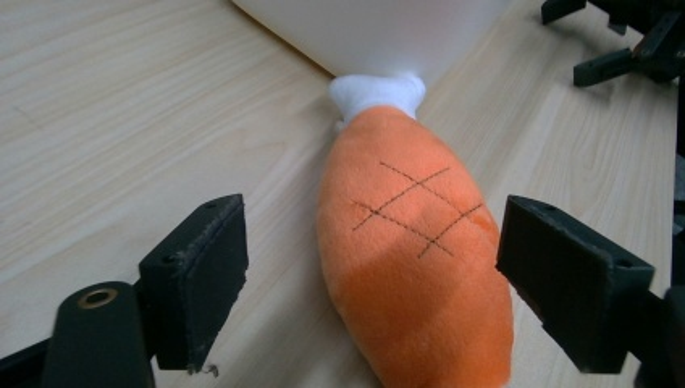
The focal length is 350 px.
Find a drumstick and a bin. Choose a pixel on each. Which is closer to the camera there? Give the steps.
Drumstick: pixel (412, 267), depth ≈ 12.7 cm
Bin: pixel (372, 31), depth ≈ 19.0 cm
Compare the depths: 12.7 < 19.0
Closer: drumstick
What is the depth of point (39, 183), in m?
0.15
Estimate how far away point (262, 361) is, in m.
0.14
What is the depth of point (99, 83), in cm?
18.5
